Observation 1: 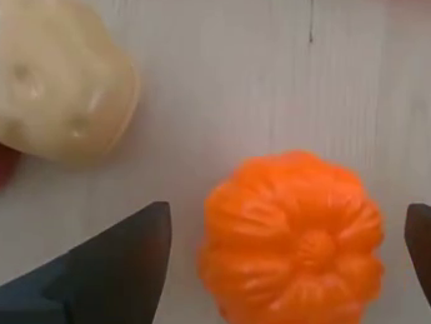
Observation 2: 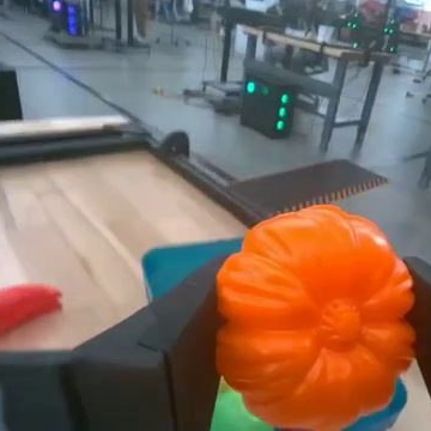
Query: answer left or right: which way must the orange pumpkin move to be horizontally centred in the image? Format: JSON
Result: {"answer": "left"}
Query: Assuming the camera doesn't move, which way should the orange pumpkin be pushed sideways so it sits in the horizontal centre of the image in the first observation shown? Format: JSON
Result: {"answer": "left"}
